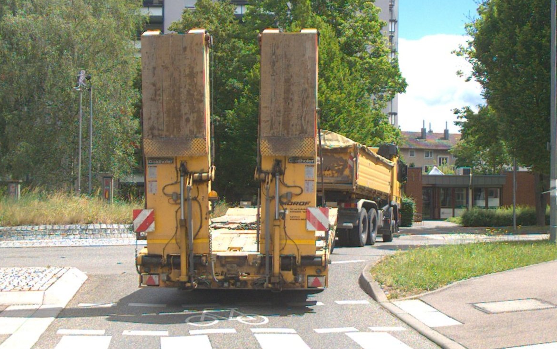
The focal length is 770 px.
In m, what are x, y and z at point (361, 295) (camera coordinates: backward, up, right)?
(-11.27, -1.69, 1.23)

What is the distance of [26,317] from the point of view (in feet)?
29.7

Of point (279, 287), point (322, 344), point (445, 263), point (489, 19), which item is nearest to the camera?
point (322, 344)

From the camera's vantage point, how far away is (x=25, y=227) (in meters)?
22.1

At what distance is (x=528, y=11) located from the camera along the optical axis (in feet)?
72.9

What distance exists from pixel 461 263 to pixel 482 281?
1997 mm

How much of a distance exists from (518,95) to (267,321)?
1539 cm

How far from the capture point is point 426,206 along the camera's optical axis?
61622mm

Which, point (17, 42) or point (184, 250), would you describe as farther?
point (17, 42)

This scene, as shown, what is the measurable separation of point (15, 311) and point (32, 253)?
9.58m

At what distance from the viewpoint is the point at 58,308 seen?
9756mm

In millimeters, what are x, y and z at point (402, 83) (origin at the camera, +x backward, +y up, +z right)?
(-48549, 5466, 7832)

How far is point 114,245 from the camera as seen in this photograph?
20026 millimetres

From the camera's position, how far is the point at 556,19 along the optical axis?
2138 cm

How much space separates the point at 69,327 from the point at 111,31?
4047 cm

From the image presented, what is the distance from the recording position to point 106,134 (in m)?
45.3

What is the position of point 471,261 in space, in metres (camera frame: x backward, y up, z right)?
(-14.86, -1.61, 3.75)

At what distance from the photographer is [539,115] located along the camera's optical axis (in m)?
22.0

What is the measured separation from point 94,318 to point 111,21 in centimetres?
3973

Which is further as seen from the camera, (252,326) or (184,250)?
(184,250)

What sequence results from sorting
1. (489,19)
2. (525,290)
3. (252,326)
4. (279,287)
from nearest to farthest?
(252,326) → (279,287) → (525,290) → (489,19)

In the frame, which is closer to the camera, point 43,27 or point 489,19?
point 489,19

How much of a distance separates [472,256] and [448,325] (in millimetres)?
7165
